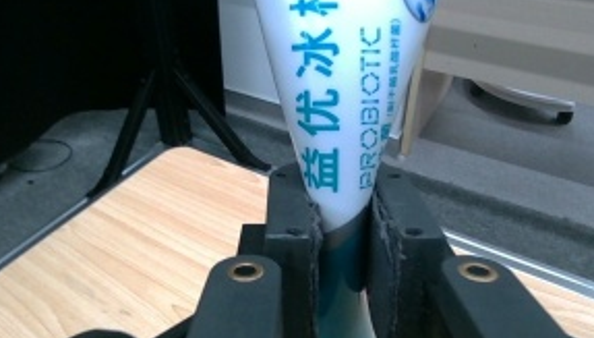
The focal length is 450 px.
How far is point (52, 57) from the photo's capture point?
135.5 cm

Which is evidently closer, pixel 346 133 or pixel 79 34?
pixel 346 133

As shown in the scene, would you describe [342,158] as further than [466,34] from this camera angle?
No

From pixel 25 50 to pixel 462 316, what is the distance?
1499 millimetres

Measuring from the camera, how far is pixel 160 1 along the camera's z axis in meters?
1.235

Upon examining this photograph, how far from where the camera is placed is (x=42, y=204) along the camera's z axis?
1.359 m

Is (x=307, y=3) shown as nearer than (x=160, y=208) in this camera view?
Yes

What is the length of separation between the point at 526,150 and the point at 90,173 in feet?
4.874

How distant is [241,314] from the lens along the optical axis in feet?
0.201

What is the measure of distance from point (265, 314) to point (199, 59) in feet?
4.899

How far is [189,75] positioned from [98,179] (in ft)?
1.474

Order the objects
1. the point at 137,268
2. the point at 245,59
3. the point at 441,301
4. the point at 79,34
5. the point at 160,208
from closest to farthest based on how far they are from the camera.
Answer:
the point at 441,301 < the point at 137,268 < the point at 160,208 < the point at 79,34 < the point at 245,59

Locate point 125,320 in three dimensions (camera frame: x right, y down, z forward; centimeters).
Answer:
(-13.9, 12.3, 36.3)

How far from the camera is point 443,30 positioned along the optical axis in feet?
4.126

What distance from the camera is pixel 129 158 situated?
5.115 ft

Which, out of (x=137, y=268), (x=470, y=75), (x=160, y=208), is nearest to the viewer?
(x=137, y=268)

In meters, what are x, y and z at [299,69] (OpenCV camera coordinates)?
(0.000, -0.017, 0.075)

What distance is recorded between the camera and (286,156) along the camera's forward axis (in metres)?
1.569

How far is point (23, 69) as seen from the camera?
4.258 feet

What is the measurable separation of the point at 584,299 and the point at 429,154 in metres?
1.195

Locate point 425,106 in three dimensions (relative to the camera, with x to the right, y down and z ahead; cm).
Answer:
(45.7, -22.1, 160.5)

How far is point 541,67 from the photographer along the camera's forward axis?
1.183 meters

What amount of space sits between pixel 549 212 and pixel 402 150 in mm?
478
